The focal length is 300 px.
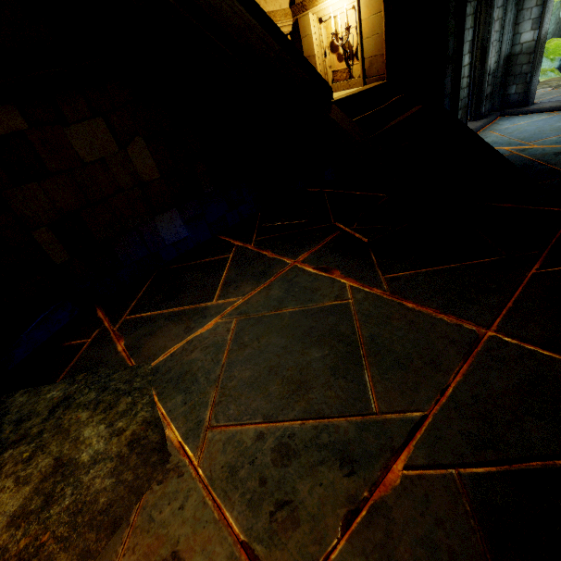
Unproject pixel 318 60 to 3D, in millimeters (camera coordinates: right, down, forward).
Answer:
(806, -4633, 6365)

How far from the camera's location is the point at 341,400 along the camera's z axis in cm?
266

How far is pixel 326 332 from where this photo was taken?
3.38 m

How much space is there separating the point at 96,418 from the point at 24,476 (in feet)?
2.17

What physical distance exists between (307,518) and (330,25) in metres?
7.83

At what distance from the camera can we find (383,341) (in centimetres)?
308

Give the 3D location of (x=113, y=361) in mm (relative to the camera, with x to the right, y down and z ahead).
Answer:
(-2241, 1091, 3918)

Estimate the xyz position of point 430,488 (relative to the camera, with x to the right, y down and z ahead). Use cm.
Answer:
(101, 140, 198)

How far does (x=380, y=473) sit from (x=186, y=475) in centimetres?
157

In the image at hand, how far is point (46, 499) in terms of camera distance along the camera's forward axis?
2425 mm

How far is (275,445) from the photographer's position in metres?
2.47

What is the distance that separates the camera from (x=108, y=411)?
3104 mm

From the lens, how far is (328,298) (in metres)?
3.87

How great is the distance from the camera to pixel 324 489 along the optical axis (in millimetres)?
2122

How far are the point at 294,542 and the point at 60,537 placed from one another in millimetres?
1803

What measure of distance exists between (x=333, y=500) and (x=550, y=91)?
1301cm

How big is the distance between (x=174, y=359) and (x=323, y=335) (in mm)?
1868

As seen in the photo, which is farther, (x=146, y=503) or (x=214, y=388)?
(x=214, y=388)

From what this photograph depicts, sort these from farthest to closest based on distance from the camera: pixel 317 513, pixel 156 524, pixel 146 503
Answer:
1. pixel 146 503
2. pixel 156 524
3. pixel 317 513

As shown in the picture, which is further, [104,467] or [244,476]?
[104,467]

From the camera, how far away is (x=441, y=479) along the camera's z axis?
2.01 m

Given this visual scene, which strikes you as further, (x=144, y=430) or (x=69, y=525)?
(x=144, y=430)

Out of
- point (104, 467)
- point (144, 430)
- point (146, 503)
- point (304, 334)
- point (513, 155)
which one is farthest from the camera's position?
point (513, 155)
